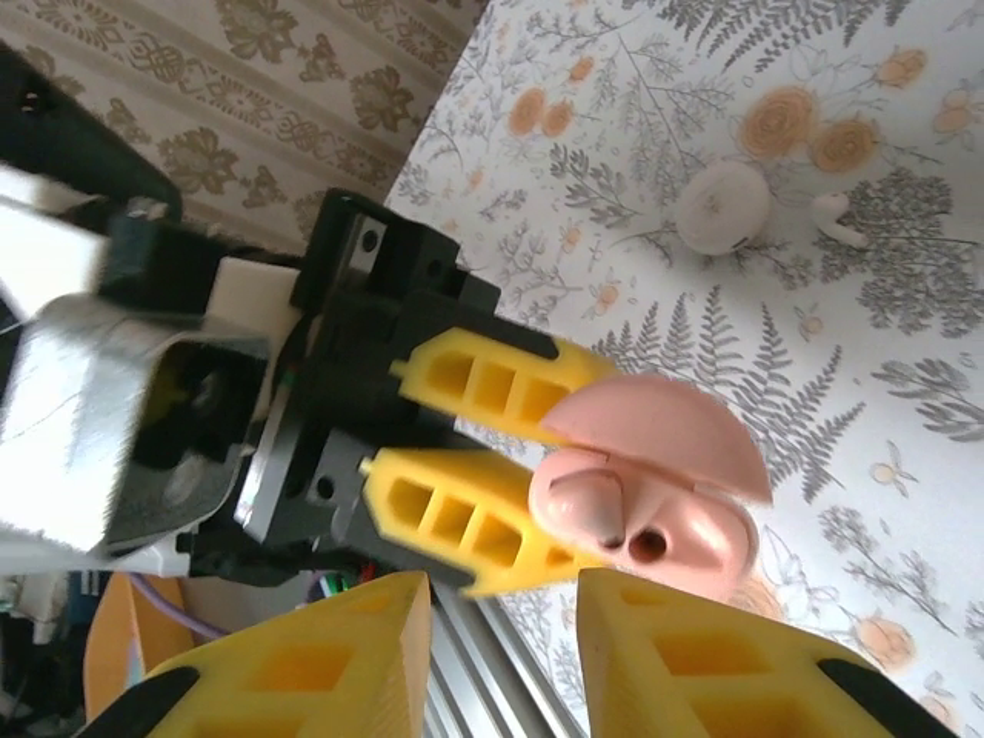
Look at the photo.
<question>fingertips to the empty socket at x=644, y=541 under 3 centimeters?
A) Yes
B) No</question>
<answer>B</answer>
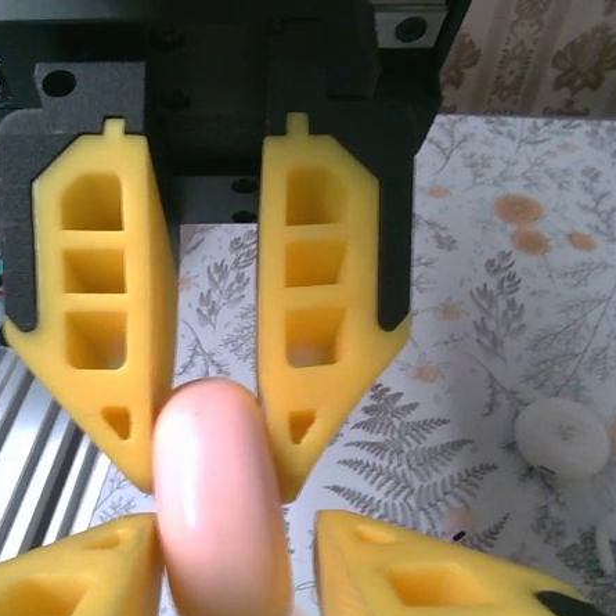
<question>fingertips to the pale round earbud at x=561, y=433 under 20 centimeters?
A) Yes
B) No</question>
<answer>B</answer>
